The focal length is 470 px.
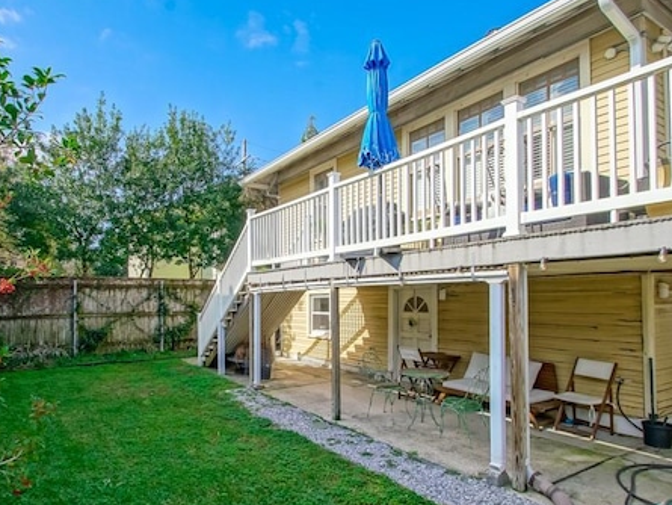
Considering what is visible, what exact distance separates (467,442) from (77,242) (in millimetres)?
14173

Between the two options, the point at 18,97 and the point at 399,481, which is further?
the point at 399,481

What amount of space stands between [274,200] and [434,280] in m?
9.88

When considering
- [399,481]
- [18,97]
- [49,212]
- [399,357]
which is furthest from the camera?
[49,212]

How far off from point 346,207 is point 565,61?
3.33 meters

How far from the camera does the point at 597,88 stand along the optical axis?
374 centimetres

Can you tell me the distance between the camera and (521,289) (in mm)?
4286

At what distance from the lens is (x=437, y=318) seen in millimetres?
8497

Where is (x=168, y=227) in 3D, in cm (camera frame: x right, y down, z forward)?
(-596, -88, 1617)

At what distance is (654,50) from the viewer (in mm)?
5794

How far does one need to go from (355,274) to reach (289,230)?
1.85m

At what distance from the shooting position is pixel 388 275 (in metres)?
5.79

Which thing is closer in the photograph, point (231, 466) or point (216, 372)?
point (231, 466)

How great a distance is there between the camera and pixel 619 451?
542 centimetres

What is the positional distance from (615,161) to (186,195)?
49.2ft

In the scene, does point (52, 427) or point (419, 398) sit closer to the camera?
point (52, 427)

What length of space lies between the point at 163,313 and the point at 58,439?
8.30m

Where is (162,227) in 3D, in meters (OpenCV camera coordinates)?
(-6.14, -0.87, 16.08)

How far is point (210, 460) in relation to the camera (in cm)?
481

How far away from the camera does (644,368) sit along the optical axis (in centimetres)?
598

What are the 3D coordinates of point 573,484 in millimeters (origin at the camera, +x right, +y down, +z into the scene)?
(2181, 2152, 4410)

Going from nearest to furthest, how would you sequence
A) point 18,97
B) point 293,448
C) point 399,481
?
point 18,97 < point 399,481 < point 293,448

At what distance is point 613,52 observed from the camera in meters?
5.90
